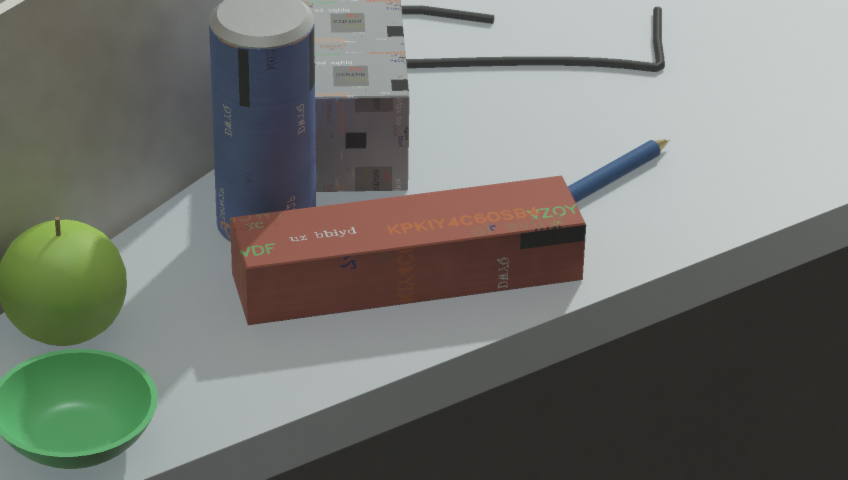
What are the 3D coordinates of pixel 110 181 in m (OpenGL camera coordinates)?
(-0.164, 0.031, -1.382)

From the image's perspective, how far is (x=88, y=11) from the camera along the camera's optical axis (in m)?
1.314

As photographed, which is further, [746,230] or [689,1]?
[689,1]

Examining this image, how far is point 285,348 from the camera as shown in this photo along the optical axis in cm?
133.0

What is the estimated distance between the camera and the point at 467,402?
878mm

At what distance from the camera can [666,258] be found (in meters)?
1.396

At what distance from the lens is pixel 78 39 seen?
1.316 m

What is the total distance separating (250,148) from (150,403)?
16.1 cm

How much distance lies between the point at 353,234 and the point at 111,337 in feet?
0.436

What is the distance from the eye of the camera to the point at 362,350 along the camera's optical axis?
1.330 m

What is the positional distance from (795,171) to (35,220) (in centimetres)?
42.1

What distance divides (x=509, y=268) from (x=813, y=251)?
16.81 inches

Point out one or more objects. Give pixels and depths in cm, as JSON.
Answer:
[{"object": "bowl", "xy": [75, 407], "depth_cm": 128.4}, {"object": "can", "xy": [262, 107], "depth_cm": 133.5}]

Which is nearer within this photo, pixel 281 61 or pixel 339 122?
pixel 281 61

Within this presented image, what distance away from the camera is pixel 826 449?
1009 mm

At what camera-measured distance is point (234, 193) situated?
4.503 ft

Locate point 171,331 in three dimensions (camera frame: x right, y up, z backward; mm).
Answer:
(-128, -46, -1340)
